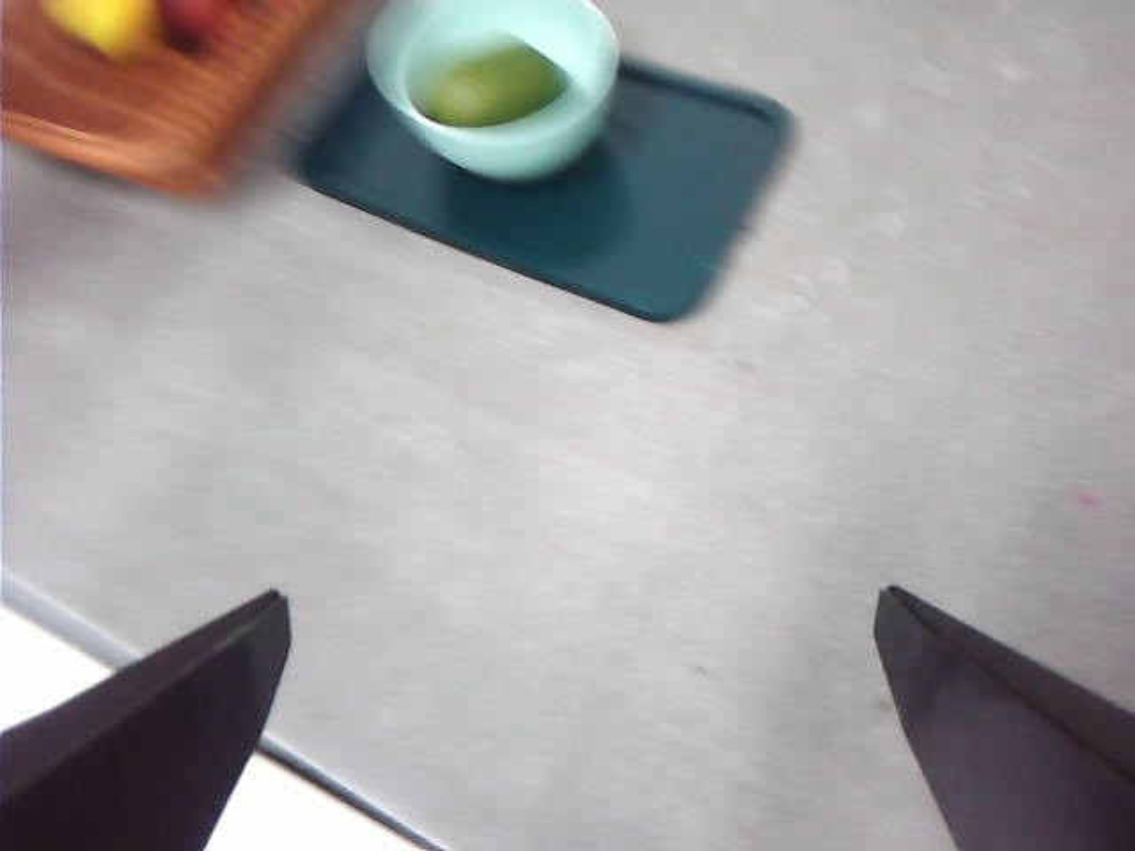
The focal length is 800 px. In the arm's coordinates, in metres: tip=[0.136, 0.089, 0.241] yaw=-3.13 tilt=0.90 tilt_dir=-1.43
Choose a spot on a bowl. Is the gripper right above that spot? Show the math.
Bowl: at (419, 36)
Where the gripper would land: (665, 781)
Offset right in the picture: about -0.116 m
Offset up in the picture: about 0.371 m
Picture right, in the arm's axes = (cos(yaw), sin(yaw)) = (cos(-3.13), sin(-3.13)) = (-1.000, -0.012)
Picture up, in the arm's axes = (-sin(yaw), cos(yaw)) = (0.012, -1.000)
Move = offset right * picture right + offset up * picture up = -0.116 * (-1.000, -0.012) + 0.371 * (0.012, -1.000) = (0.120, -0.370) m
Goal = tip + move = (0.136, 0.089) + (0.120, -0.370) = (0.256, -0.281) m
Length of the move = sqrt(0.120^2 + (-0.370)^2) = 0.389 m
Lined up (within 0.02 m)? 0.389 >= 0.02, so no
